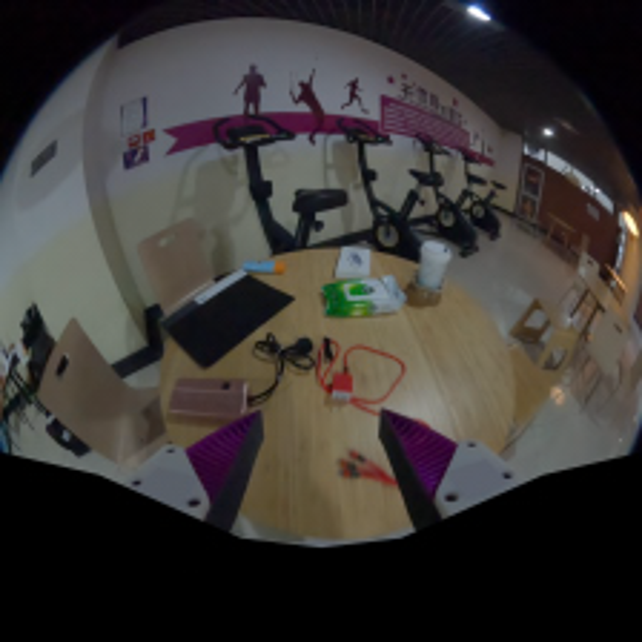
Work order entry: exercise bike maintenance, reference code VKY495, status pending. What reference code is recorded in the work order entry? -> The recorded reference code is VKY495.
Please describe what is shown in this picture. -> The picture shows a gripper above a round wooden table bearing cables, a green and white packet, a dark flat folder-like item and other small objects, with chairs nearby and a row of exercise bikes along a decorated wall.
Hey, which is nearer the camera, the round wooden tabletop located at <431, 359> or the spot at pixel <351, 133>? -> That would be the round wooden tabletop located at <431, 359>.
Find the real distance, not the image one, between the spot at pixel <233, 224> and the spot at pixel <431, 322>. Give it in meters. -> Approximately 1.84 m.
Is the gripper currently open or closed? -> The gripper is open.
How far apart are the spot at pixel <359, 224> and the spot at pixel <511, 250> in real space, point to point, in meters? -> Around 2.86 m, point to point.
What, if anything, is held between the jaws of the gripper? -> The gripper is not holding anything.
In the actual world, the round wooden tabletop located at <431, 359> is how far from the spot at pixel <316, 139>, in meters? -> 2.22 m or so.
